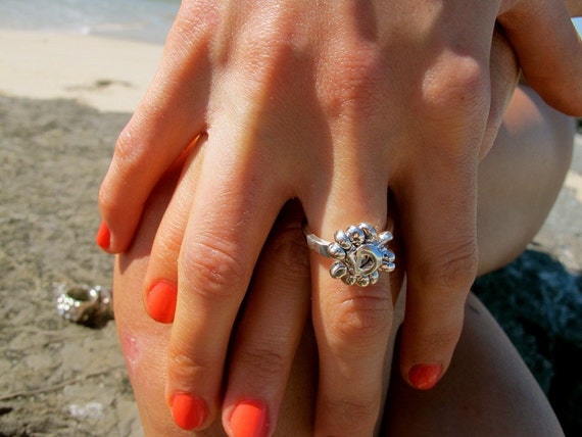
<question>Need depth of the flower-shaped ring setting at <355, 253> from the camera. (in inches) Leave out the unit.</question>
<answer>8.6</answer>
